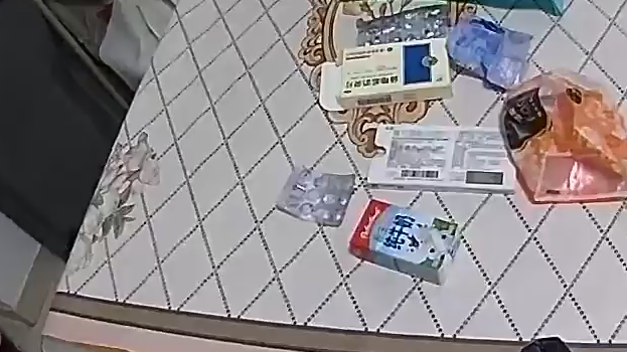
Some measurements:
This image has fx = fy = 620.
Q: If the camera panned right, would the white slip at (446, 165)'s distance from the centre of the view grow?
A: No
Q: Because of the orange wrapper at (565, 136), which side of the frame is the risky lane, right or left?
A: Right
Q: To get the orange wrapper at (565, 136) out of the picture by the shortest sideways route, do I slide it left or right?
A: Right
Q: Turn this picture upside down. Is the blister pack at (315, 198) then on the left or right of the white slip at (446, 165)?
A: Right
